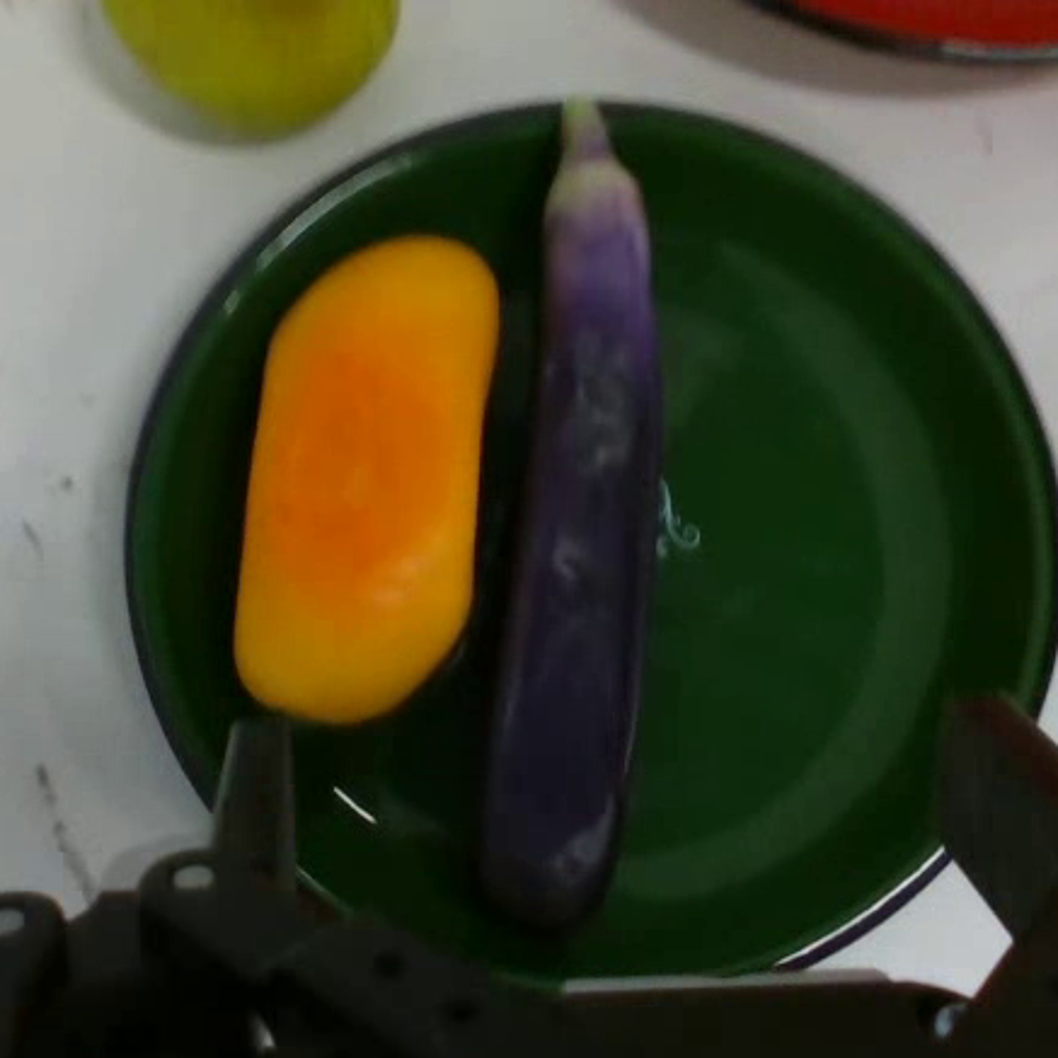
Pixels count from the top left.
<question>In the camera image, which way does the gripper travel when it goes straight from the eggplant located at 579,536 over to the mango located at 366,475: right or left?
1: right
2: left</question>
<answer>2: left</answer>
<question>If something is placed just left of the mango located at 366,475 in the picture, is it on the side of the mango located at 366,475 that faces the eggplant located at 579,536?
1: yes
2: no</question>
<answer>2: no</answer>
